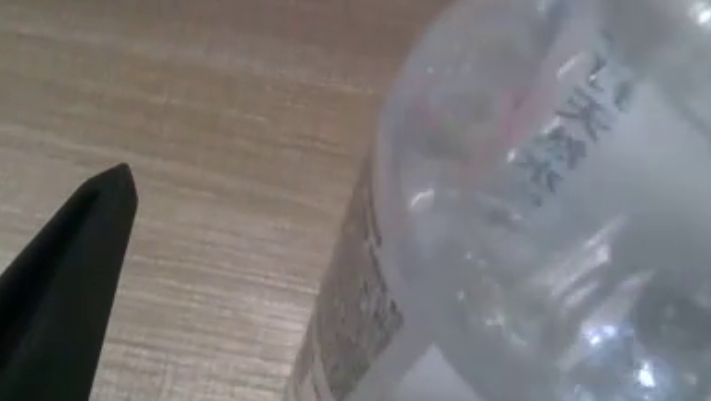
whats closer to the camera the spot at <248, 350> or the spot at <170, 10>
Pretty sure it's the spot at <248, 350>.
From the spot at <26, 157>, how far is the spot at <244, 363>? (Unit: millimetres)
Around 107 mm, point to point.
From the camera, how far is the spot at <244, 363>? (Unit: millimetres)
It's roughly 191 mm from the lens.
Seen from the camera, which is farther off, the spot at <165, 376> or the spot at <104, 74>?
It would be the spot at <104, 74>.
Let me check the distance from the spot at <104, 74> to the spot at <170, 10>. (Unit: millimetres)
About 44 mm apart.
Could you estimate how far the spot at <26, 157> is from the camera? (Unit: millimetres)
It's about 207 mm away.
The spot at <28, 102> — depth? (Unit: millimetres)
The depth is 218 mm.
